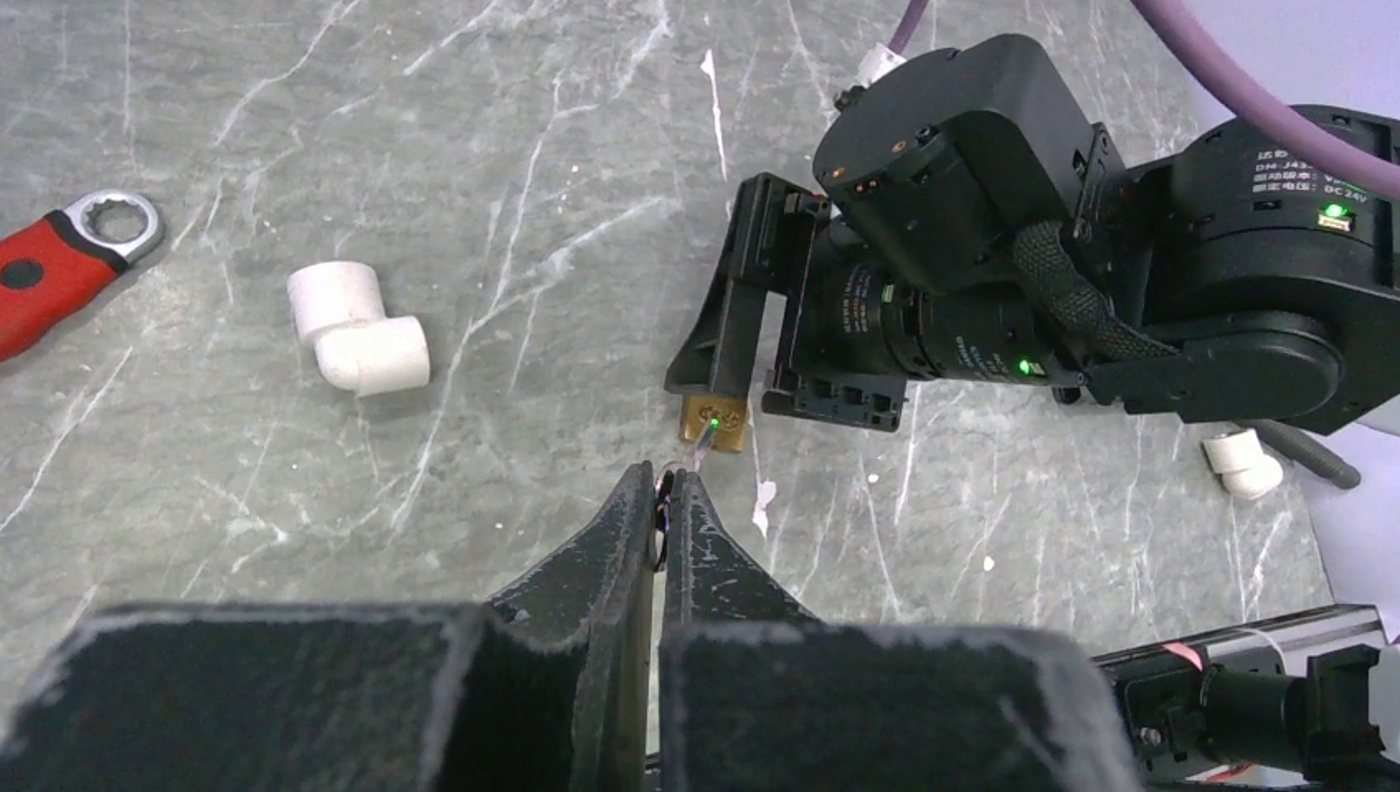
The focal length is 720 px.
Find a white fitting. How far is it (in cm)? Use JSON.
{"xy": [372, 347], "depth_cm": 31.2}
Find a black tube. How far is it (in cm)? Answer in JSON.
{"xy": [1290, 446], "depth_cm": 65.3}
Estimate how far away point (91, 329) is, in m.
0.298
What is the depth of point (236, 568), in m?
0.300
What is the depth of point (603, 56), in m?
0.445
